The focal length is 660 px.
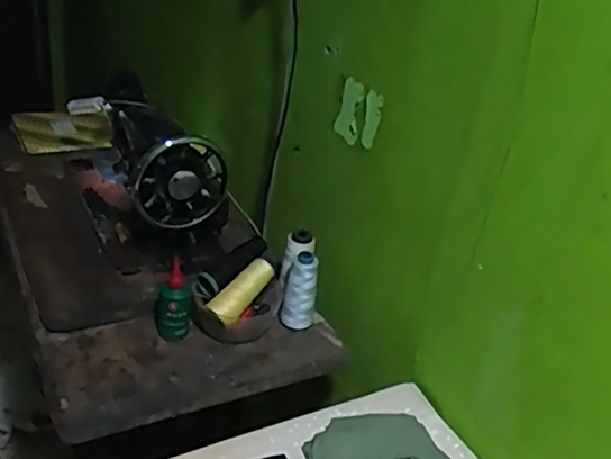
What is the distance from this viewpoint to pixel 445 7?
717mm

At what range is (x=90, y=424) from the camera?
743mm

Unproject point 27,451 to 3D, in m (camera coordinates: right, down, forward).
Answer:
(-0.642, 0.513, 1.483)

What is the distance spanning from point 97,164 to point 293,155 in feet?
1.287

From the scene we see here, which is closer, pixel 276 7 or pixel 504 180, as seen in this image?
pixel 504 180

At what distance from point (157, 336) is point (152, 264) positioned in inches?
5.25

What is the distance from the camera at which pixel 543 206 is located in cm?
63.6

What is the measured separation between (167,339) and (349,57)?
44.3 cm

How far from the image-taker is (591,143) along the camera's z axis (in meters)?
0.575

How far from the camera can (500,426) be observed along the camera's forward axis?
751 mm

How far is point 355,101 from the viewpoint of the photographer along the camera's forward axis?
862mm

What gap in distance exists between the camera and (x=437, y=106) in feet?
2.441

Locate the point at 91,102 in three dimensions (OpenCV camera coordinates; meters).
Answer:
(-0.347, -0.205, 1.045)

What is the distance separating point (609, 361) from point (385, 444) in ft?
0.823

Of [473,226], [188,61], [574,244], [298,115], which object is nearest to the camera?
[574,244]

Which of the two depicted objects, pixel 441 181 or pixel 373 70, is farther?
pixel 373 70

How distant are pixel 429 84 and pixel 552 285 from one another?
0.868ft

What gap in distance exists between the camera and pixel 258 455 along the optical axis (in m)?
0.705

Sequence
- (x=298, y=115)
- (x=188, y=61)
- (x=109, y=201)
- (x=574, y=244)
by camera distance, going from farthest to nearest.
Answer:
1. (x=188, y=61)
2. (x=109, y=201)
3. (x=298, y=115)
4. (x=574, y=244)

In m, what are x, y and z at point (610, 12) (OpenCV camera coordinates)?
(0.245, -0.174, 0.542)

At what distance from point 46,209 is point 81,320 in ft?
0.932

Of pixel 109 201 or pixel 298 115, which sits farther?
pixel 109 201

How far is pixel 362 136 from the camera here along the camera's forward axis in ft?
2.802
